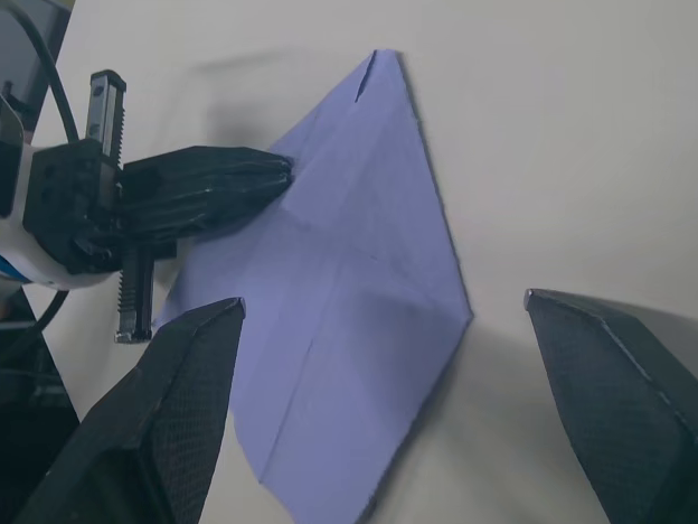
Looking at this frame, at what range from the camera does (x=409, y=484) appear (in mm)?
123

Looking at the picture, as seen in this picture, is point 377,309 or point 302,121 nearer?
point 377,309

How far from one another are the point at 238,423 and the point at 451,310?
4.32 inches

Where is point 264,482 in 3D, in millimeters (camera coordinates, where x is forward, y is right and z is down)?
(163, -32, 82)

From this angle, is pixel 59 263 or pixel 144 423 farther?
pixel 59 263

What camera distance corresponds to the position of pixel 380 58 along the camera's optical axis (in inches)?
6.11

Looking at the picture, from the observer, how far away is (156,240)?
0.190 metres

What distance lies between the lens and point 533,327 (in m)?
0.107

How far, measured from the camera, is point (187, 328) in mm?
76

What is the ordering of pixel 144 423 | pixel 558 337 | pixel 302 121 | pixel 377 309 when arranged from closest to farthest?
pixel 144 423 < pixel 558 337 < pixel 377 309 < pixel 302 121

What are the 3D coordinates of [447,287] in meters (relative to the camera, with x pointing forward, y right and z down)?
(0.121, 0.027, 0.007)

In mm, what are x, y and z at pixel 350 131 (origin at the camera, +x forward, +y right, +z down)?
(159, 1, -47)

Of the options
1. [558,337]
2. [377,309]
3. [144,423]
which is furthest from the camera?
[377,309]

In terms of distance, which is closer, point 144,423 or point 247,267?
point 144,423

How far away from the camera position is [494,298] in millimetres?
113

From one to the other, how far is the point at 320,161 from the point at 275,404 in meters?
0.094

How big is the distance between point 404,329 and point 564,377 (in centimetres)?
4.9

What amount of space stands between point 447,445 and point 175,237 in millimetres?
136

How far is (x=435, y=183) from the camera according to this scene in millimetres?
131

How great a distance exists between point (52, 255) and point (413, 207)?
0.500ft

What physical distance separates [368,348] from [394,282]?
0.072 feet

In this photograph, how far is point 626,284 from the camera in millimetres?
96

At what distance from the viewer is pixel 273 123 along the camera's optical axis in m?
0.206
